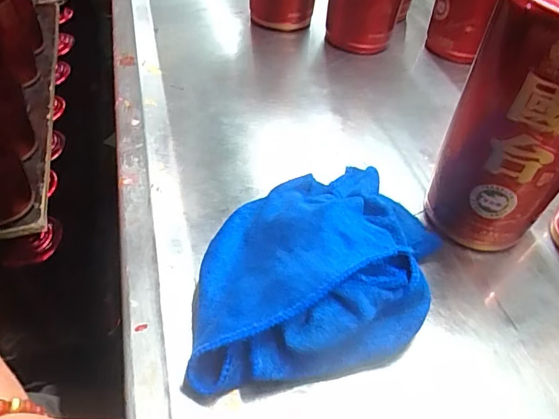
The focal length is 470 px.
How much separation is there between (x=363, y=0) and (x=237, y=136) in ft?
0.698

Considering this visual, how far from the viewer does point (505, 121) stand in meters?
0.259

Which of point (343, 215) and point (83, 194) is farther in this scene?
point (83, 194)

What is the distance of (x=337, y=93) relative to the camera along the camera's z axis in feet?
1.487

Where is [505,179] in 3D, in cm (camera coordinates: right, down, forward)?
(13.4, -1.8, 28.0)

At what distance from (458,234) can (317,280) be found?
0.125 metres

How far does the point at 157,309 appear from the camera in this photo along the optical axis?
0.284 metres

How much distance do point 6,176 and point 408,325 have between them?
0.433 meters

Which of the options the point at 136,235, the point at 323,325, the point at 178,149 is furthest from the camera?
the point at 178,149

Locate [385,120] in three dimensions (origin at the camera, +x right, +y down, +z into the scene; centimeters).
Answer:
(9.5, -8.0, 42.4)

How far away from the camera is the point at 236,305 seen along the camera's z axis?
0.884 feet

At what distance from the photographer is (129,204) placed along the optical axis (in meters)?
0.345

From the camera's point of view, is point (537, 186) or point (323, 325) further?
point (537, 186)

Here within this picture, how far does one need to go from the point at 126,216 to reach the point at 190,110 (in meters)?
0.134

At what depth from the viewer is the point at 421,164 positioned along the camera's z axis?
0.392 metres

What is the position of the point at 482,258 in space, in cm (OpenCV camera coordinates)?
(14.7, 3.6, 34.1)

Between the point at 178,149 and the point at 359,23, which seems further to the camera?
the point at 359,23

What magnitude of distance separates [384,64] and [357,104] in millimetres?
79

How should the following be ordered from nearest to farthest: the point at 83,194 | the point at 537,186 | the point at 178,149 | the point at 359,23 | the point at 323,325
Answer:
the point at 323,325
the point at 537,186
the point at 178,149
the point at 359,23
the point at 83,194

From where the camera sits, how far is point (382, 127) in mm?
419

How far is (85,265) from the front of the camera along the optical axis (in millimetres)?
838

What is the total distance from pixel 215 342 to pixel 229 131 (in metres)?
0.209

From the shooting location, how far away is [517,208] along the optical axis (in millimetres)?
296
